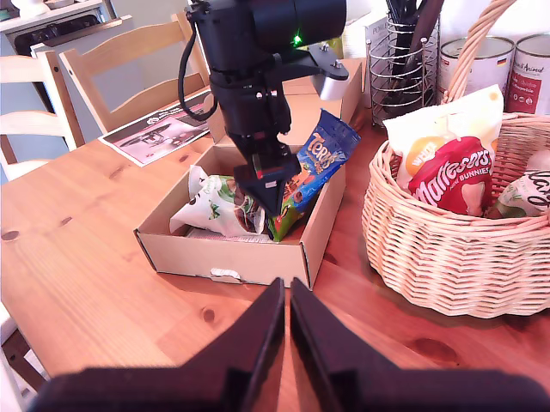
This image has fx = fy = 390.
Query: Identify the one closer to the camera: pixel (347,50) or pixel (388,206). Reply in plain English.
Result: Between pixel (388,206) and pixel (347,50), the nearer to the camera turns out to be pixel (388,206).
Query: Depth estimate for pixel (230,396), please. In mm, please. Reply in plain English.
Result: From the lens, pixel (230,396) is about 56 millimeters away.
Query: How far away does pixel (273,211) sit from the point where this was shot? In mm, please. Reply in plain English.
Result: Along the camera's viewing axis, pixel (273,211) is 394 millimeters out.
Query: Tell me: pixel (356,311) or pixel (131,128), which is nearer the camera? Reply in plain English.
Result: Comparing how far pixel (356,311) and pixel (131,128) are from the camera, the nearer is pixel (356,311).
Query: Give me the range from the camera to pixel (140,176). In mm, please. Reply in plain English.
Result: From the lens, pixel (140,176) is about 669 millimeters away.
